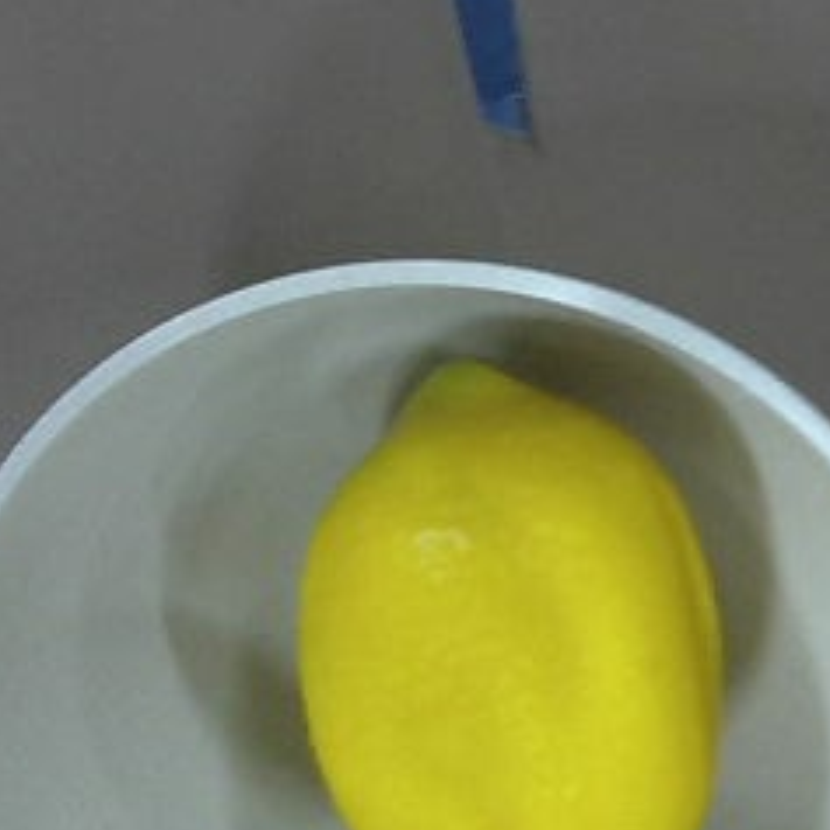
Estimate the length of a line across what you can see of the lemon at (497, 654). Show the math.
Actual size ≈ 6.8 cm
Endpoints: (305, 558), (712, 762)
Size in the image = √((712 - 305)² + (762 - 558)²) = 455 px
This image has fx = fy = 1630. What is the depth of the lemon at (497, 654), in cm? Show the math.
Distance from the camera = focal length · actual size / size in the image = 1630 · 6.8 / 455 = 24.4 cm
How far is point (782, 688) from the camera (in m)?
0.28
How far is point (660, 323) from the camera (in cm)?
20.7
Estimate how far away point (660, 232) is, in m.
0.27
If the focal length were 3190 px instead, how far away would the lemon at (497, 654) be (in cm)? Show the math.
Distance from the camera = focal length · actual size / size in the image = 3190 · 6.8 / 455 = 47.7 cm
